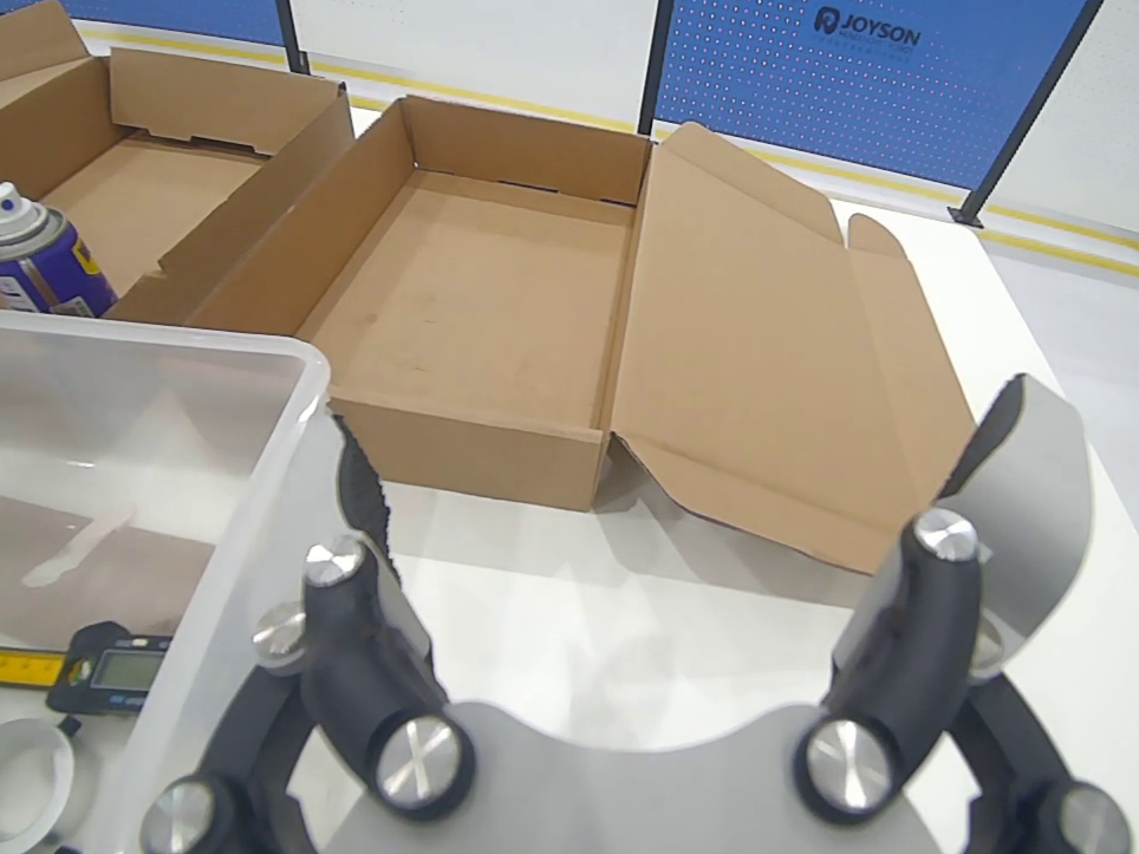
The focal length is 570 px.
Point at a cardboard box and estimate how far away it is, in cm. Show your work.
Location: (512, 292)
Endpoints: (256, 247), (956, 382)
Apparent size = sqrt((956 - 256)^2 + (382 - 247)^2) = 713 px
True size: about 48.2 cm
Distance = focal length * true size / apparent size = 570 * 48.2 / 713 = 38.5 cm
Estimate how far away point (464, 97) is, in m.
2.375
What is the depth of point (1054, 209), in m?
2.393
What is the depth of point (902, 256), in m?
0.536
